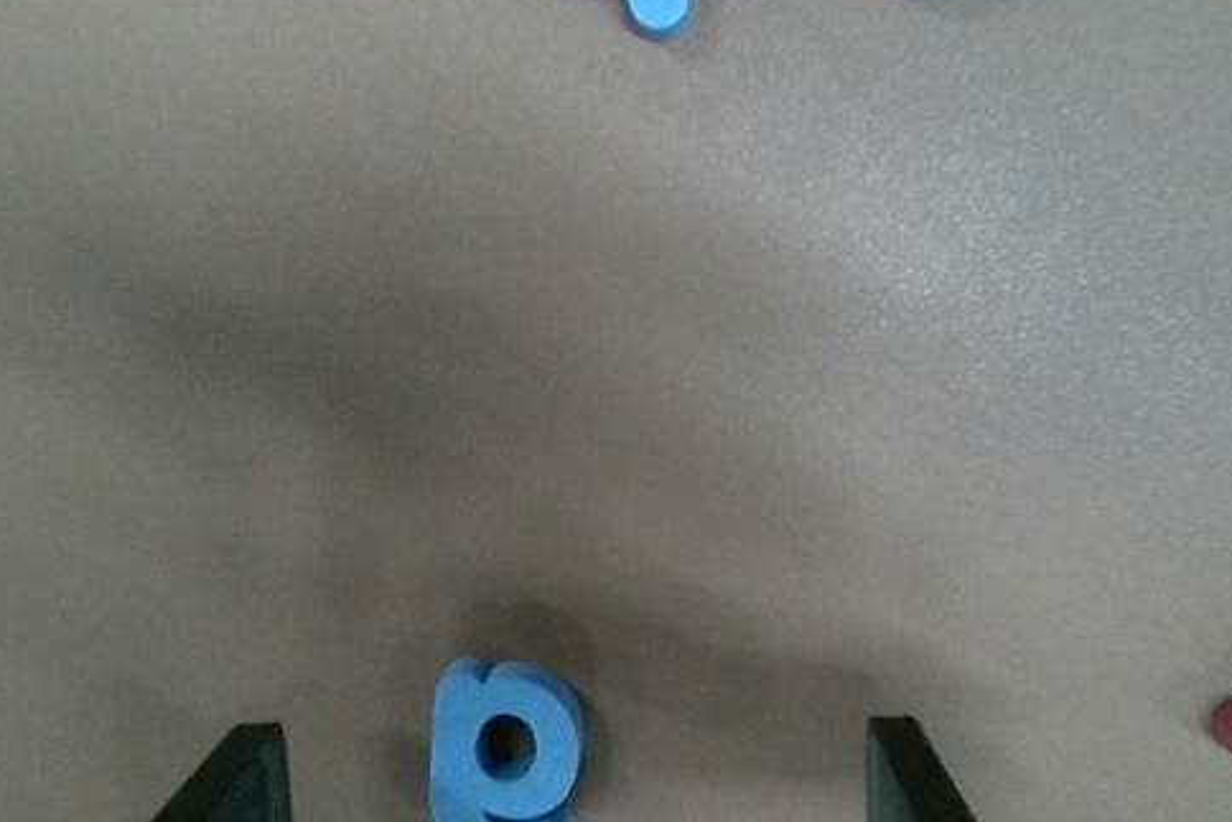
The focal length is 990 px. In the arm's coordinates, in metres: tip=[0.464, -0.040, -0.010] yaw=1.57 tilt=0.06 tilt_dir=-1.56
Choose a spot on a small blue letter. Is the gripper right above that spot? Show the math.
Small blue letter: pixel (502, 764)
Going straight down, the gripper lands at: (579, 736)
Offset right in the image ≈ -0.012 m
Offset up in the image ≈ -0.002 m
Image right, in the arm's axes = (cos(yaw), sin(yaw)) = (cos(1.57), sin(1.57)) = (0.001, 1.000)
Image up, in the arm's axes = (-sin(yaw), cos(yaw)) = (-1.000, 0.001)
Move = offset right * image right + offset up * image up = -0.012 * (0.001, 1.000) + (-0.002) * (-1.000, 0.001) = (0.002, -0.012) m
Target = tip + move = (0.464, -0.040) + (0.002, -0.012) = (0.466, -0.052) m
Length of the move = sqrt(0.002^2 + (-0.012)^2) = 0.012 m
Lined up (within 0.02 m)? 0.012 < 0.02, so yes
